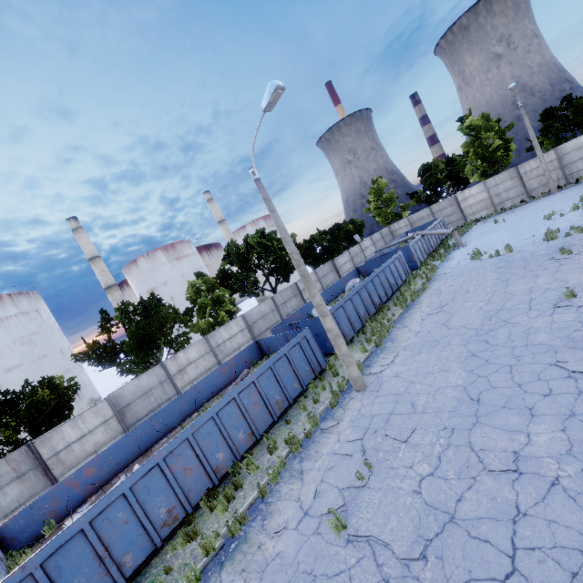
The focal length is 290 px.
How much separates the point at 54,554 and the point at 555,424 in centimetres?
1138

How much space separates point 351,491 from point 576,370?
6177 millimetres

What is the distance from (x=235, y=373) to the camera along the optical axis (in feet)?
47.3

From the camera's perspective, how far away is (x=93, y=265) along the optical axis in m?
42.9

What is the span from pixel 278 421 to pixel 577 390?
9.14m

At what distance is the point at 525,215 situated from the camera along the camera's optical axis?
24516mm

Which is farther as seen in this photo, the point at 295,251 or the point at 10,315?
the point at 10,315

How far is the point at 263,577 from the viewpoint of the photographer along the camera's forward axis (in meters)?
5.97

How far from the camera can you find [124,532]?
7539 millimetres

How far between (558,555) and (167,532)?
8818 mm

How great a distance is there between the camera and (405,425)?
8.10 meters

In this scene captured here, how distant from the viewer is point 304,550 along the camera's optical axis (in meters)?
6.10

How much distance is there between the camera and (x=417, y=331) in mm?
13422

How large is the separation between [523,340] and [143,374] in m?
16.3

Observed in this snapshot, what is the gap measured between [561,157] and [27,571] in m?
41.3

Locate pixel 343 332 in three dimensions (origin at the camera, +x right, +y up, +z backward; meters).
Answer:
(2.80, -2.22, -15.59)

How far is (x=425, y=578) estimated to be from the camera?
15.4 ft

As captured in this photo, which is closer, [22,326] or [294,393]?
[294,393]

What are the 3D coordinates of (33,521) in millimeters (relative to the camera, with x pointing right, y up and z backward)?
(-8326, -7416, -9398)

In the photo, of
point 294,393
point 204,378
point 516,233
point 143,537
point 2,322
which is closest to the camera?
point 143,537

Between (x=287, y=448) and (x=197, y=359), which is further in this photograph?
(x=197, y=359)

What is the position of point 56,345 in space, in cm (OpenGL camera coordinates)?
(-3038, -702, -3775)

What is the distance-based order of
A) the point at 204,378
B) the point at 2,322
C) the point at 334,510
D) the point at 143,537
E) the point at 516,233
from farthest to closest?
the point at 2,322 > the point at 516,233 > the point at 204,378 > the point at 143,537 > the point at 334,510
